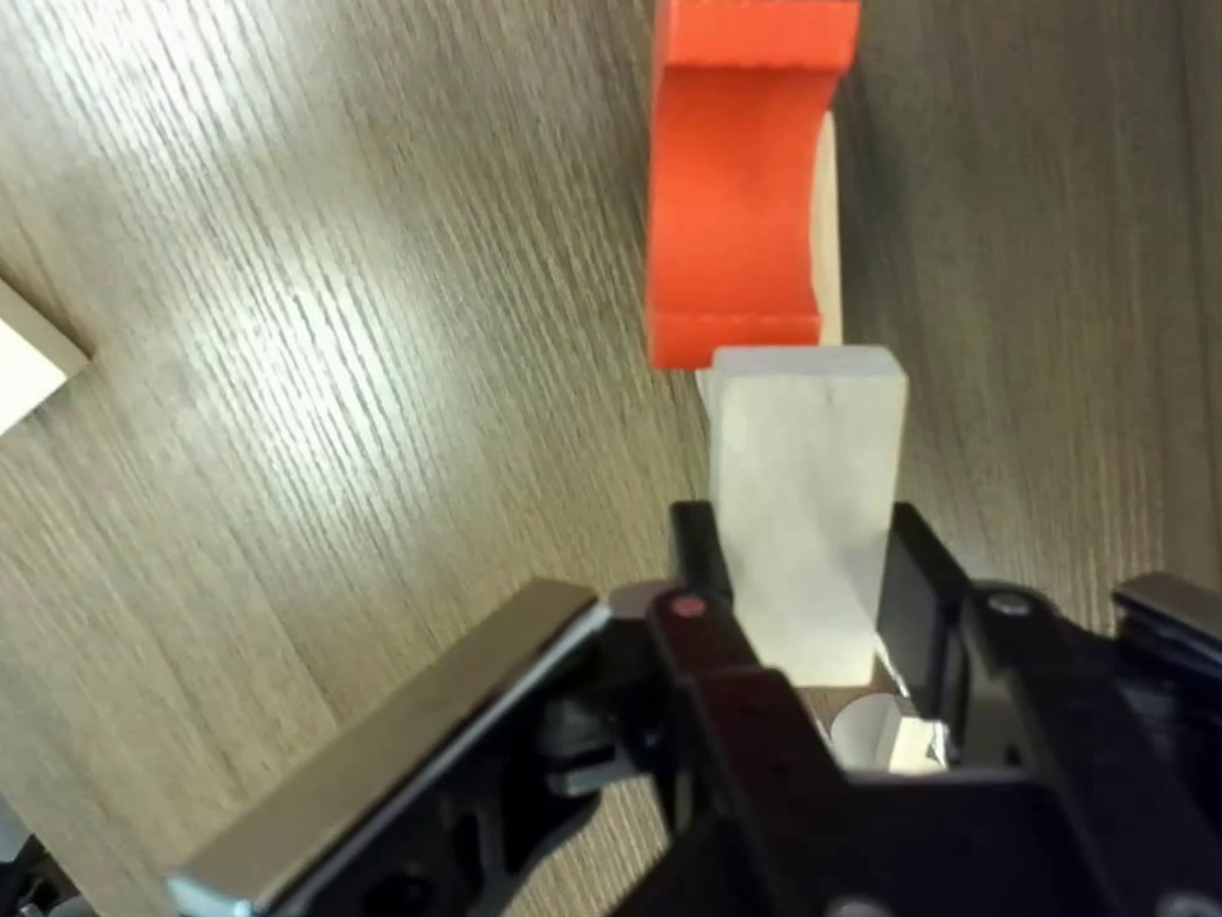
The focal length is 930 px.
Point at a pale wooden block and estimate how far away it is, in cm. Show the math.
Location: (810, 473)
Edges: (802, 346), (808, 686)
Span in pixels = √((808 − 802)² + (686 − 346)²) = 340 px
True span ≈ 6.0 cm
Depth = focal length × true span / span in pixels = 930 × 6.0 / 340 = 16.4 cm
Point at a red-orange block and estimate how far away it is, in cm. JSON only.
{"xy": [722, 205], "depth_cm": 16.7}
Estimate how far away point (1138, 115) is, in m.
0.242
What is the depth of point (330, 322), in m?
0.242
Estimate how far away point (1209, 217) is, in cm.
25.6
